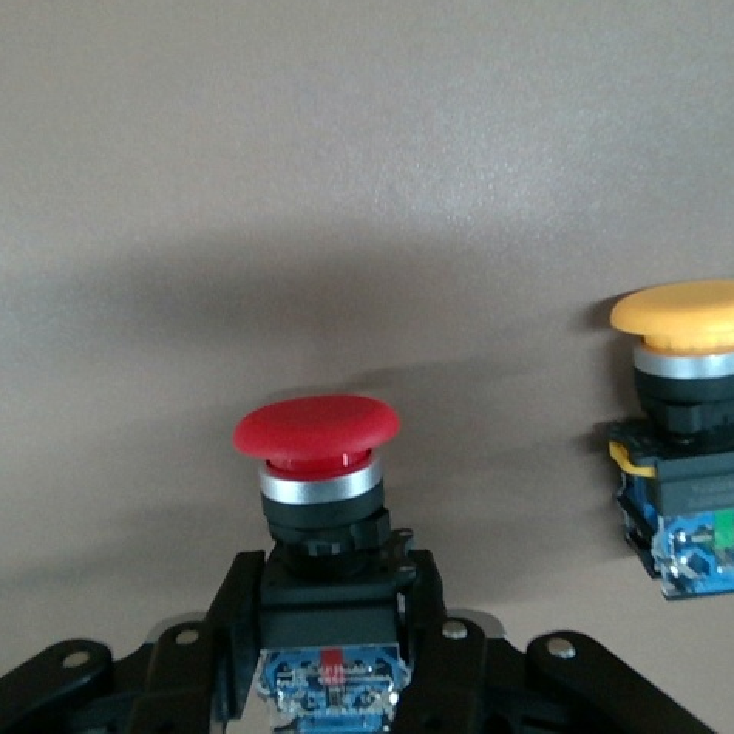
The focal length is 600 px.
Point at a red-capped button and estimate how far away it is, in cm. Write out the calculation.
Location: (309, 439)
Endpoints: (234, 443), (394, 433)
Size in pixels = √((394 − 234)² + (443 − 433)²) = 160 px
Physical size ≈ 3.8 cm
Distance from the camera = focal length × physical size / size in pixels = 600 × 3.8 / 160 = 14.2 cm
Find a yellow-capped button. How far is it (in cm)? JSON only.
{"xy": [694, 317], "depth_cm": 13.7}
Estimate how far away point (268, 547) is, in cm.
18.2
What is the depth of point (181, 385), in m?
0.17
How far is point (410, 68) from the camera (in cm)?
15.1
